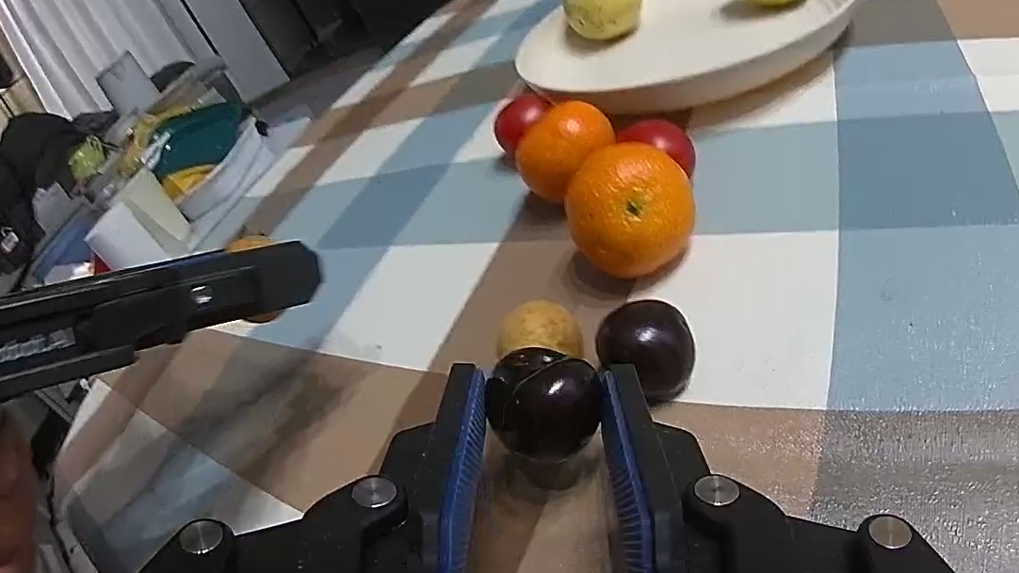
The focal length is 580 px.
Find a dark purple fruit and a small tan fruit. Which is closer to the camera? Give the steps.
Dark purple fruit: at (544, 403), depth ≈ 11.7 cm
Small tan fruit: at (540, 330), depth ≈ 15.7 cm
Compare the depths: 11.7 < 15.7
Closer to the camera: dark purple fruit
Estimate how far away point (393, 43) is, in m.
2.475
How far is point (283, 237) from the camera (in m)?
0.339
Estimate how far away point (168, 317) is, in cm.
11.8
